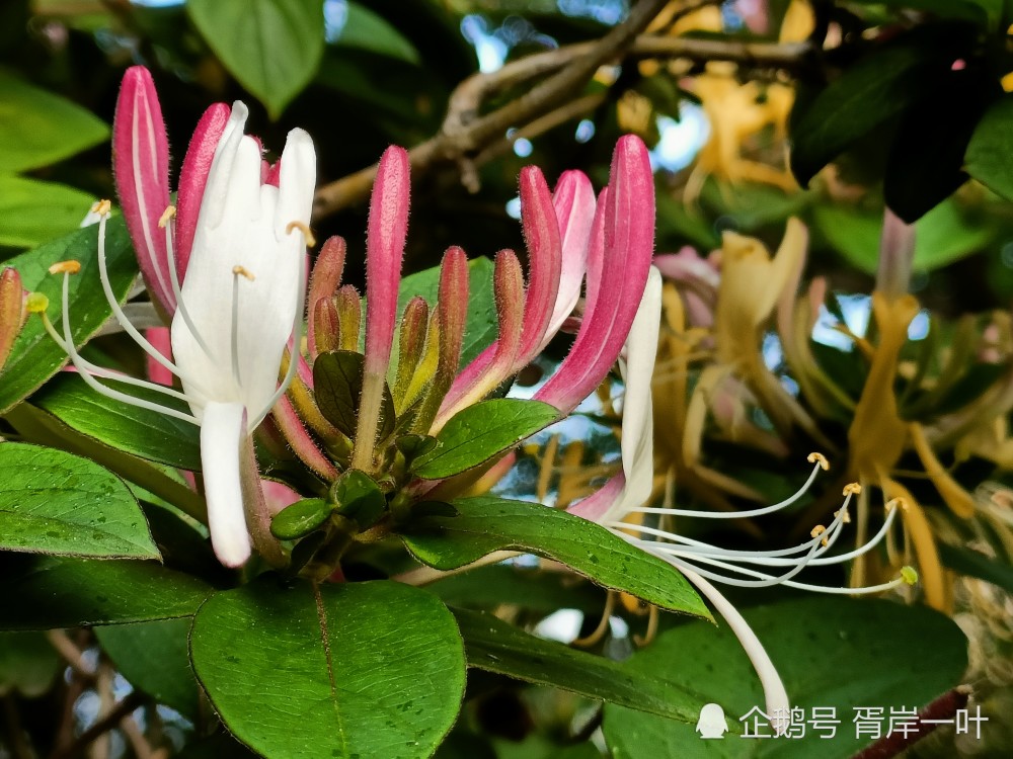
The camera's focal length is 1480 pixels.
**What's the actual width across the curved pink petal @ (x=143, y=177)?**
0.006 m

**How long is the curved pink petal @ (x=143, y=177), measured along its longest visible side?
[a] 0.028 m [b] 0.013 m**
[a] 0.028 m

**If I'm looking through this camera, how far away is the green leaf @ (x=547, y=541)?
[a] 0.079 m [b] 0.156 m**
[b] 0.156 m

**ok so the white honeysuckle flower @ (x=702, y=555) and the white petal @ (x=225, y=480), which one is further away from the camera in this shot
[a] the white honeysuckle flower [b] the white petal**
[a] the white honeysuckle flower

